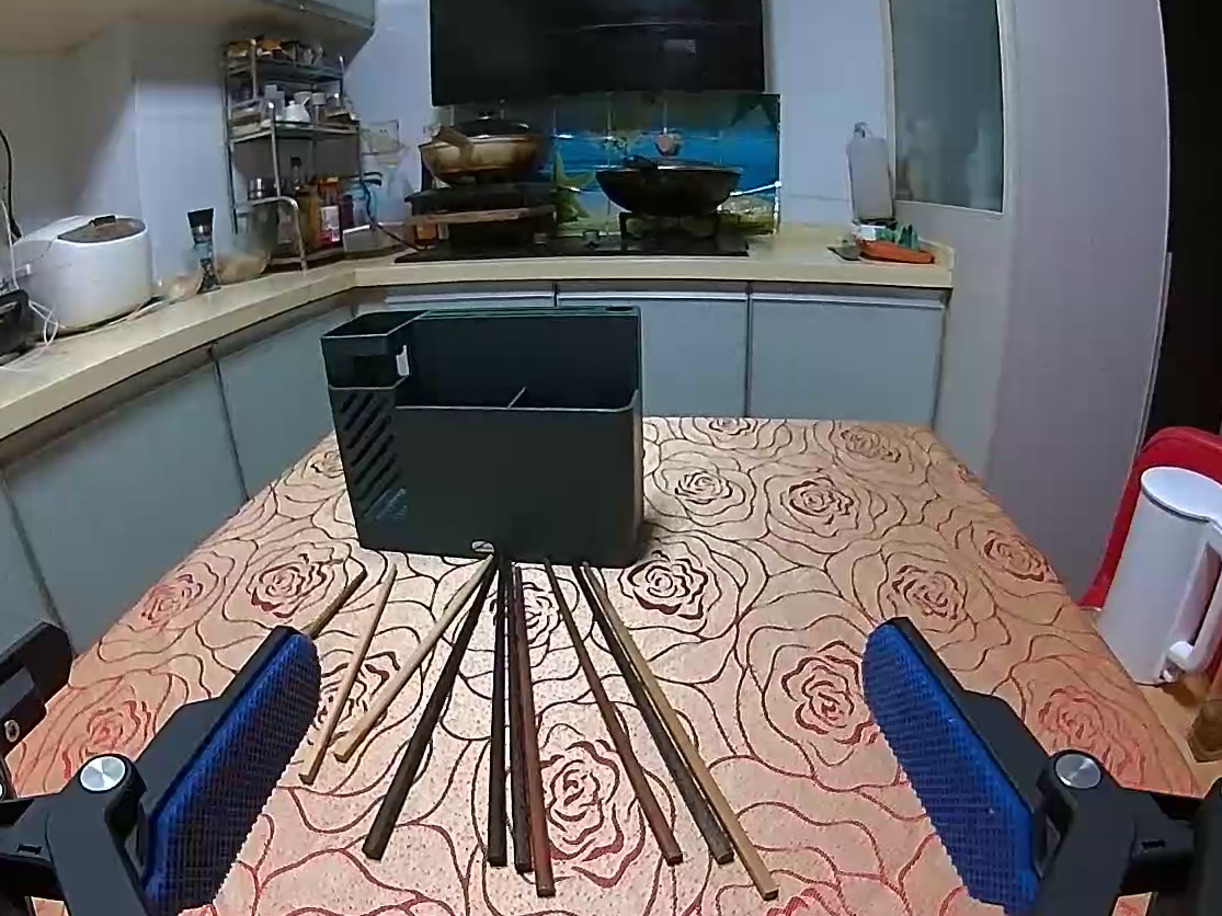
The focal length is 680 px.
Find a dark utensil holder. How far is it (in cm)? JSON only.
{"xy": [484, 431], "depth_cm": 42.7}
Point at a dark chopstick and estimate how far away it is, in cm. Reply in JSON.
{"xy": [406, 771], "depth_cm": 27.8}
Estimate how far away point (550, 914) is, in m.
0.213
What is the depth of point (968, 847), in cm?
6.7
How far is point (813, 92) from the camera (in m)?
1.496
